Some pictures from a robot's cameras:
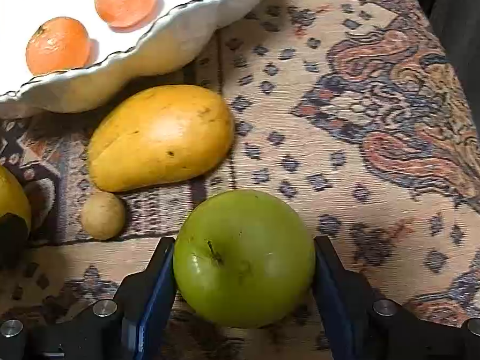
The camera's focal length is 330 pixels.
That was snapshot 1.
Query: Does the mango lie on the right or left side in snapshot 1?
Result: Left
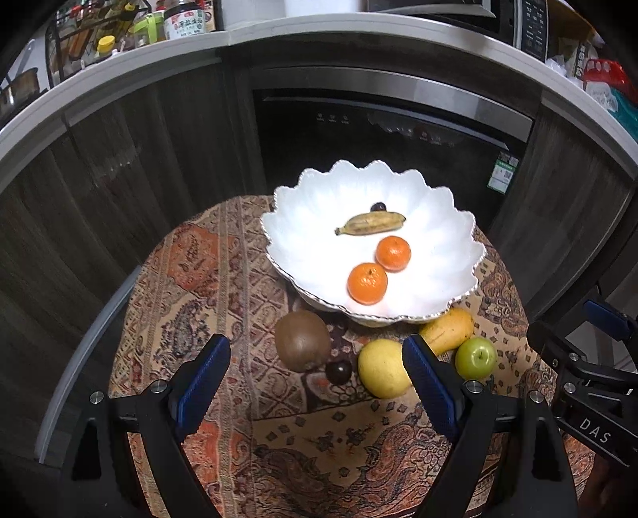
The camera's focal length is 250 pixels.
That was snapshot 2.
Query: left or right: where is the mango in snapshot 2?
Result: Right
